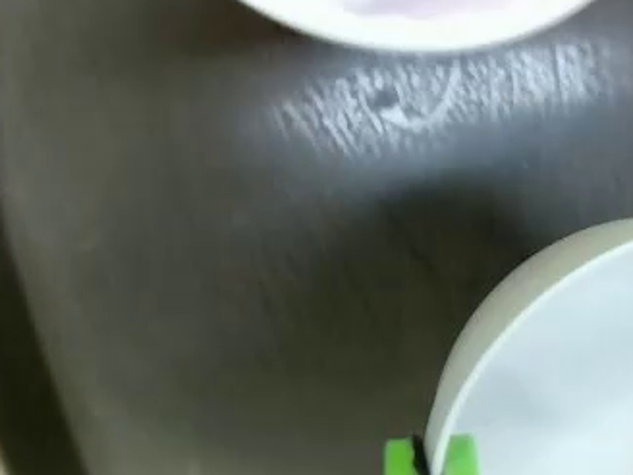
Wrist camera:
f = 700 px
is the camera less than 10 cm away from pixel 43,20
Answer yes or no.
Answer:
No.
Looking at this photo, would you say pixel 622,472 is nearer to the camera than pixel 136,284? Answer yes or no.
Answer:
Yes.
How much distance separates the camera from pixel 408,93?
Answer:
21.3 cm.
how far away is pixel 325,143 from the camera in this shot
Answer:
21.3 cm.
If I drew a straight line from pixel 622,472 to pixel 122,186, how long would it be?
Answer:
16.2 cm.
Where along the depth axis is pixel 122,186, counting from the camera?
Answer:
20.9 cm.
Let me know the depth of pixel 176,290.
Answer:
21.7 cm.
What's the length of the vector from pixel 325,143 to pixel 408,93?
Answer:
3.0 cm.
